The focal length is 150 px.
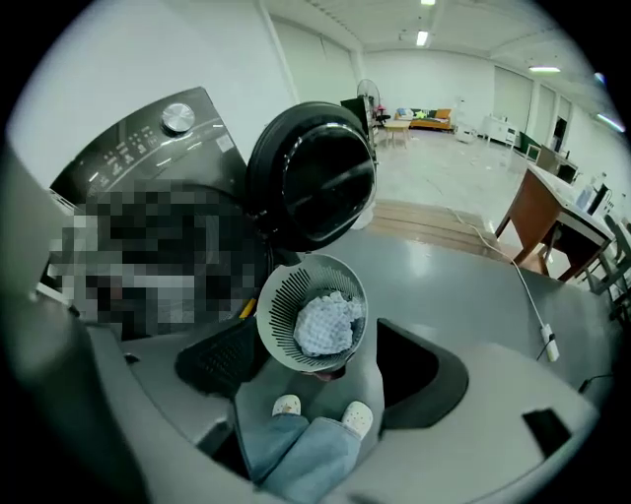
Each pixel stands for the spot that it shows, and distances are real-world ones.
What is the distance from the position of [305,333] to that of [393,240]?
0.667 metres

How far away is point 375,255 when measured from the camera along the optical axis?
754 millimetres

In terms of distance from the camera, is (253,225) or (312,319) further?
(312,319)

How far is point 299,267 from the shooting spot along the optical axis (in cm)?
54.4

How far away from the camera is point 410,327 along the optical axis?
0.483m

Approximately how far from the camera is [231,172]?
304 mm

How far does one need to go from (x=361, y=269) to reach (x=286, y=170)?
1.925 feet

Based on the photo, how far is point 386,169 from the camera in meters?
1.947

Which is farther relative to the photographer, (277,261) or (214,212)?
(277,261)

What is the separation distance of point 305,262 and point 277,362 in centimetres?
45.9

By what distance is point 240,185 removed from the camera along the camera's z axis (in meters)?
0.335

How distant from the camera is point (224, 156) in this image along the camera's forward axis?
0.275 m

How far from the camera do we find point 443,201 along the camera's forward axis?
1.234m

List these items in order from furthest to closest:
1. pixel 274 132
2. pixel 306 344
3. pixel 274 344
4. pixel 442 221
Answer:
pixel 442 221 → pixel 306 344 → pixel 274 344 → pixel 274 132

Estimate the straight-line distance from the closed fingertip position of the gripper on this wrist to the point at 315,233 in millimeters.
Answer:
335

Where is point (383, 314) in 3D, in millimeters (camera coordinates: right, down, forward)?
(285, 272, 554)

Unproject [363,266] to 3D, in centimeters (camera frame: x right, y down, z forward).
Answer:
(24.9, 8.8, 73.2)

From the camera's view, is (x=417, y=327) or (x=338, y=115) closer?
(x=338, y=115)

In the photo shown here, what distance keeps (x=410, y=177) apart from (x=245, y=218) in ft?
7.033

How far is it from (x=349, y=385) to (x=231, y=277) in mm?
550

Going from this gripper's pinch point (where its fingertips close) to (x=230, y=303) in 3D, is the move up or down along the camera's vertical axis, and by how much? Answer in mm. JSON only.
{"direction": "down", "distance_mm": 112}

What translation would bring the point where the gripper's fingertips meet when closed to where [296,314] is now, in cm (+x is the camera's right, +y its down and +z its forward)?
(-7.2, 23.1, 50.2)

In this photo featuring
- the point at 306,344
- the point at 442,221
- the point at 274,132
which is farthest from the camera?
the point at 442,221

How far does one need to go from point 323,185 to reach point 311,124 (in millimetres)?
155

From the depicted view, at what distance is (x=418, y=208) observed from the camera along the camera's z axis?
106.9 cm

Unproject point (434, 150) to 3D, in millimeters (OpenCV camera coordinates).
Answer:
(2385, -1978, 2132)

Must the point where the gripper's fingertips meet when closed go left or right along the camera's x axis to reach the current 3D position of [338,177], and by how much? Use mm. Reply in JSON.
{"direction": "right", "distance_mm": 75}
